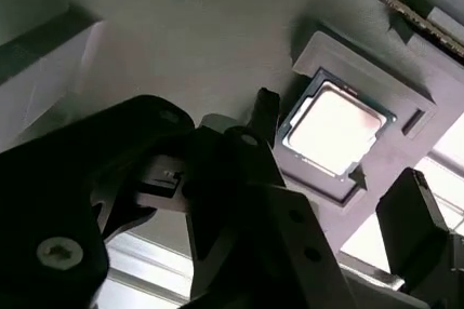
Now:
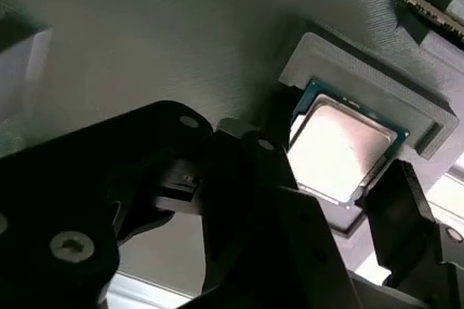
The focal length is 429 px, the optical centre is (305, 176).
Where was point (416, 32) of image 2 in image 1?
[404, 34]
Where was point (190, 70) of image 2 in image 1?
[218, 59]
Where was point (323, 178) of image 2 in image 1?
[324, 153]
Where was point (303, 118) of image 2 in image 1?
[310, 100]
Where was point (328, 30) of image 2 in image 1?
[333, 30]
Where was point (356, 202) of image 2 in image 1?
[350, 175]
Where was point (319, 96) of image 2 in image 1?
[325, 83]
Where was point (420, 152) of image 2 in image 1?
[405, 134]
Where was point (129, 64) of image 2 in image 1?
[167, 52]
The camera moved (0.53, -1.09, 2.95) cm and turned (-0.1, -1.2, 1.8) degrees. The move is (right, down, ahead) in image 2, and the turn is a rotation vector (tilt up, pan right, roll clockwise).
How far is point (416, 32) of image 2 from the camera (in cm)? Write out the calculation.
Same point in image 1: (404, 34)
Lens distortion: small
With the camera's turn undone = (404, 34) rotated by (0.1, 1.2, -1.8) degrees = (409, 29)
Parallax in x = 409 − 416 = -7 px, too small to triangulate
Depth by eye ≈ 11.6 cm
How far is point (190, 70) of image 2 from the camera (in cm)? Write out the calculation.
Same point in image 1: (218, 59)
Lens distortion: small
With the camera's turn undone = (218, 59) rotated by (0.1, 1.2, -1.8) degrees = (224, 61)
Parallax in x = 224 − 190 = 34 px
Pixels from centre = 224 − 305 = -81 px
Depth = (focal length × move right − pixels from centre × move ahead) / parallax = (429 × 0.53 − (-81) × 2.95) / 34 = (227.37 − (-238.95)) / 34 = 466.32 / 34 = 13.7 cm
